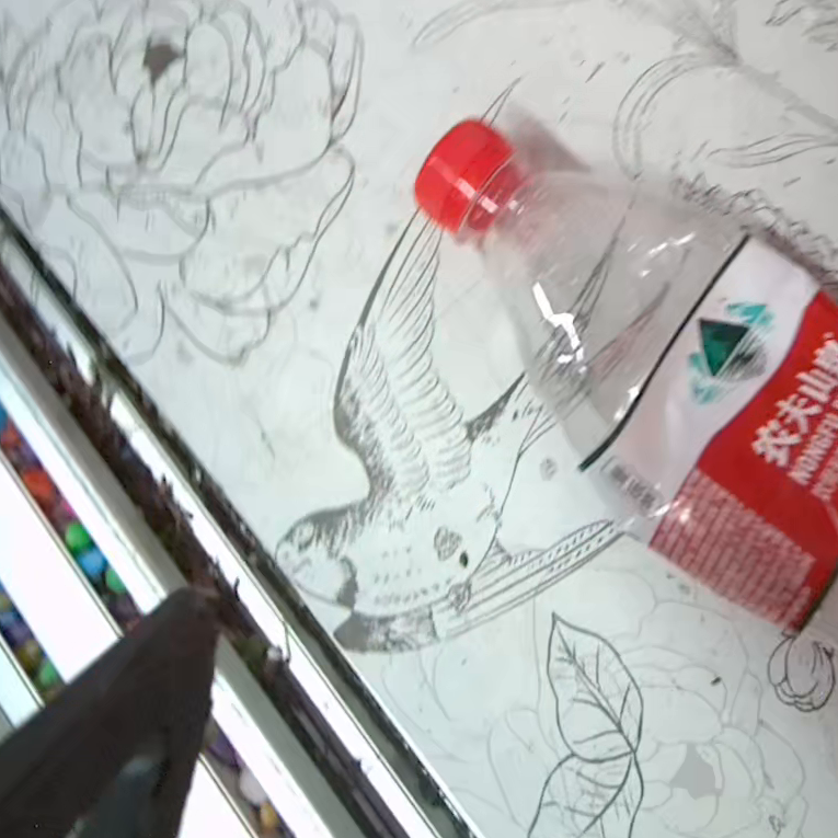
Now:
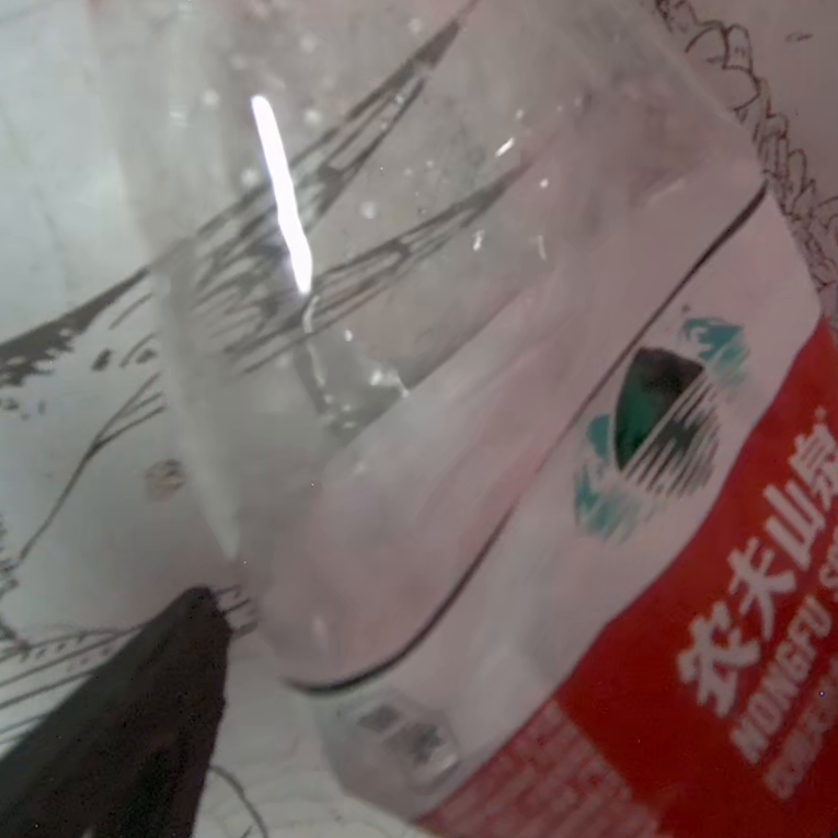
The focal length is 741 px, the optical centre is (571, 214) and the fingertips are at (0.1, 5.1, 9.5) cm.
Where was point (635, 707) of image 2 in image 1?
[734, 466]
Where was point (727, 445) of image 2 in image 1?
[773, 358]
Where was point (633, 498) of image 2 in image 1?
[721, 386]
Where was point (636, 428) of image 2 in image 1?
[718, 358]
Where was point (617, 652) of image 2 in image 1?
[720, 445]
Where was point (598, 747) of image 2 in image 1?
[720, 484]
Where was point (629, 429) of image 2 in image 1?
[714, 358]
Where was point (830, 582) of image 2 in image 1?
out of view
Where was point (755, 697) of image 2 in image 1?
[800, 457]
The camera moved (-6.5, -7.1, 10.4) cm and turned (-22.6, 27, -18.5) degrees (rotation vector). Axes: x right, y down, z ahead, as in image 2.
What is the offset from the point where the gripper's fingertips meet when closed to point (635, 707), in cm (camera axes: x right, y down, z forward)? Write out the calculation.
Match in image 1: (734, 466)
Lens distortion: small
Without the rotation = (734, 466) rotated by (22.6, -27, 18.5) degrees = (341, 147)
Parallax in y = 147 − 707 = -560 px
Pixels from centre = 147 − 214 = -67 px
Depth = (focal length × move down − pixels from centre × move ahead) ÷ parallax = (741 × (-7.1) − (-67) × 10.4) ÷ (-560) = (-5261.1 − (-696.8)) ÷ (-560) = -4564.3 ÷ (-560) = 8.2 cm
Right of the camera ≈ 0.7 cm
Down from the camera ≈ 5.1 cm
Offset = (right, down, depth) − fingertips = (0.7, 5.1, 8.2) − (0.1, 5.1, 9.5) = (0.6, 0.0, -1.3) cm
Would closing now pinch that exact spot? yes
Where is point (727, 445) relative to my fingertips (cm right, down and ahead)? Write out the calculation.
Match in image 1: (773, 358)
Lens distortion: small
Without the rotation = (773, 358) rotated by (22.6, -27, 18.5) degrees = (411, 60)
Parallax in y = 60 − 445 = -385 px
Pixels from centre = 60 − 214 = -154 px
Depth = (focal length × move down − pixels from centre × move ahead) ÷ parallax = (741 × (-7.1) − (-154) × 10.4) ÷ (-385) = (-5261.1 − (-1601.6)) ÷ (-385) = -3659.5 ÷ (-385) = 9.5 cm
Right of the camera ≈ 2.0 cm
Down from the camera ≈ 2.8 cm
Offset = (right, down, depth) − fingertips = (2.0, 2.8, 9.5) − (0.1, 5.1, 9.5) = (1.9, -2.3, 0.0) cm
Would closing now pinch that exact spot? no
